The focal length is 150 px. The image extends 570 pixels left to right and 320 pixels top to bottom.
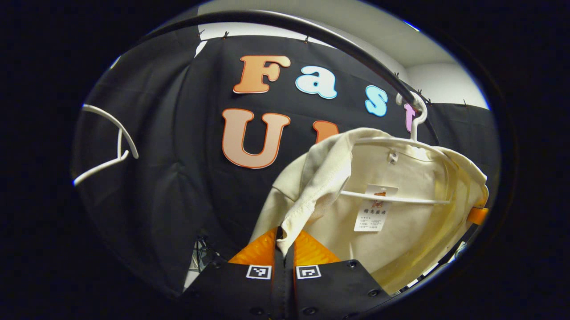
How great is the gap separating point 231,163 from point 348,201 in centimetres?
58.7

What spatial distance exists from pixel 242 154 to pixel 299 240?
0.583 m

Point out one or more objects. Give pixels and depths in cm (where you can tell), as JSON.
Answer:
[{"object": "black rail", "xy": [338, 40]}, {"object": "cream shirt", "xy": [401, 240]}, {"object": "empty white hanger", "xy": [120, 142]}, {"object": "paper tag", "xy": [374, 215], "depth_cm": 15.6}]

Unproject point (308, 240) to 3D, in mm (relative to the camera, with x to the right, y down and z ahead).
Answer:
(21, 77, 104)

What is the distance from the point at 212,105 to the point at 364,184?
28.05 inches

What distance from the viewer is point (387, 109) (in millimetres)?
654

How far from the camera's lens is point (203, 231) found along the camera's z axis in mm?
687

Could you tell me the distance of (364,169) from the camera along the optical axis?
169 mm

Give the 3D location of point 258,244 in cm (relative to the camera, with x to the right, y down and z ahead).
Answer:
(-2.1, 7.6, 9.4)

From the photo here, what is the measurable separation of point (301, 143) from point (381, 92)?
65.1 cm

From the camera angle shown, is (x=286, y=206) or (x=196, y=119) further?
(x=196, y=119)

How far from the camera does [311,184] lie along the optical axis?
13.4 centimetres

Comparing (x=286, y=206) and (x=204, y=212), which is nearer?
(x=286, y=206)

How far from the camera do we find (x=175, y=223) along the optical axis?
18.65 inches

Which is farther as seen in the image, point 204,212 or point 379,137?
point 204,212

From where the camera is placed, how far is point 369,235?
15.6cm

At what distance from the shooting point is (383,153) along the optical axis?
0.527 ft

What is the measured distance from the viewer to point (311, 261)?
0.235ft
